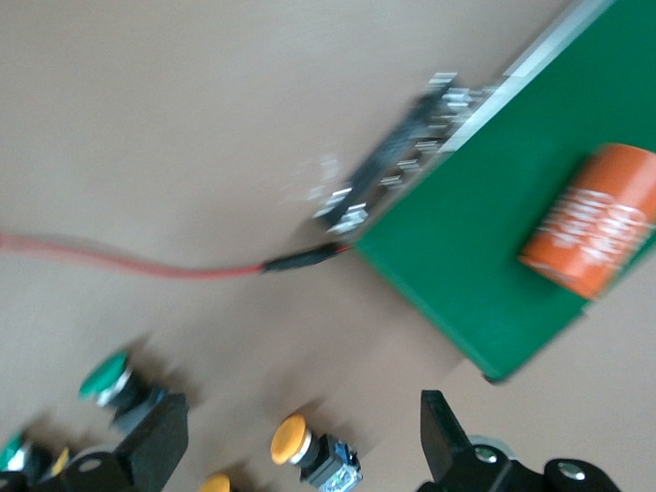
[request] How far is the spot at pixel x=378, y=449 beyond the spot at pixel x=120, y=200 as seen from the camera?
A) 4.3 centimeters B) 18.4 centimeters C) 2.0 centimeters D) 8.9 centimeters
[reply] D
[request] Tell me by how much the spot at pixel x=632, y=456 is farther from the camera than the spot at pixel x=244, y=426.
A) 3.0 centimeters B) 0.7 centimeters C) 6.1 centimeters D) 1.5 centimeters
[reply] C
[request] At what distance from the camera does the spot at pixel x=554, y=241 appear?
A) 6.7 centimeters B) 10.1 centimeters C) 15.4 centimeters D) 23.4 centimeters
[reply] D
[request] Find the depth of the spot at pixel x=128, y=242.
A) 29.0 centimeters B) 49.0 centimeters
[reply] A
[request] Could you estimate how far the spot at pixel x=526, y=199 is from the camera?
A) 23.9 centimeters B) 48.1 centimeters
[reply] A
